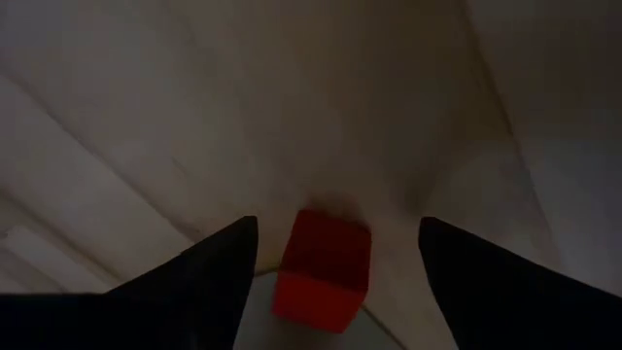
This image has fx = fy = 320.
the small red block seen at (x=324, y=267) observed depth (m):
0.105
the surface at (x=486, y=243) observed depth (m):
0.082
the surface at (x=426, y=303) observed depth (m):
0.147
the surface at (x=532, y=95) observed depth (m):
0.084
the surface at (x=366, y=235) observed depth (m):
0.122
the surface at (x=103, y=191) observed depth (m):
0.143
